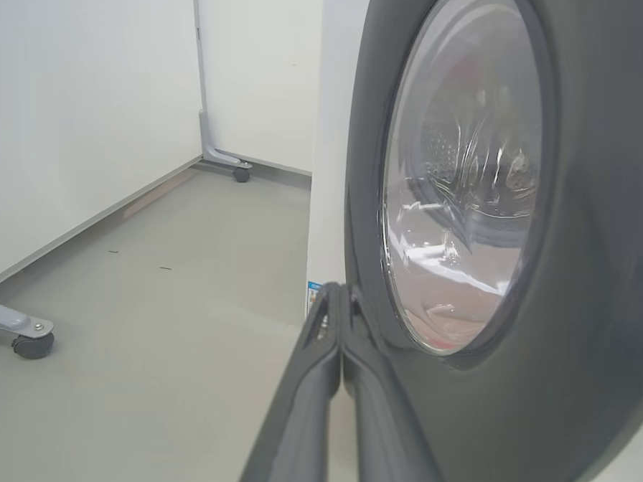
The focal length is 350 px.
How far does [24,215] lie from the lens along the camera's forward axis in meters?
0.73

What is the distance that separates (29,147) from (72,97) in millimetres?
139

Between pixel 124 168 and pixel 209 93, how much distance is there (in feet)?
1.22

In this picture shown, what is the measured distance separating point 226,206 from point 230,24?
50.0 centimetres

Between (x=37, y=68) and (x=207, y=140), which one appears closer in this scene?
(x=37, y=68)

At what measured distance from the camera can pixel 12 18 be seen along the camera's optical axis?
24.21 inches

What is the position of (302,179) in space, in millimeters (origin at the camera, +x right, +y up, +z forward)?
(-62, 206, 1202)

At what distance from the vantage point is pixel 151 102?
969mm

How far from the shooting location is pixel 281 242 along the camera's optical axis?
942 millimetres

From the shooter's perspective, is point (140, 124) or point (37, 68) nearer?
point (37, 68)

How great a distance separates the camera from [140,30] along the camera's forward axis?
862 millimetres

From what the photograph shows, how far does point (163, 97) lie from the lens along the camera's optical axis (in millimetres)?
1003

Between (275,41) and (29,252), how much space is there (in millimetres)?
778

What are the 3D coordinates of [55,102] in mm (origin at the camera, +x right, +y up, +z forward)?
(-542, 282, 731)

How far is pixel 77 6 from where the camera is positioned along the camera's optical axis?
2.334 feet

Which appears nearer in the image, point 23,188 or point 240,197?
point 23,188

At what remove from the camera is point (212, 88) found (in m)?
1.12

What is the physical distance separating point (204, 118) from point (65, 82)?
48.2 cm

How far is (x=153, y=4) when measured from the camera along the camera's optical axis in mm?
867

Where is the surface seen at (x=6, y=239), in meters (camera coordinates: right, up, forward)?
(-0.629, 0.002, 0.707)

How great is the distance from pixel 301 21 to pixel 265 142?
36.6 cm
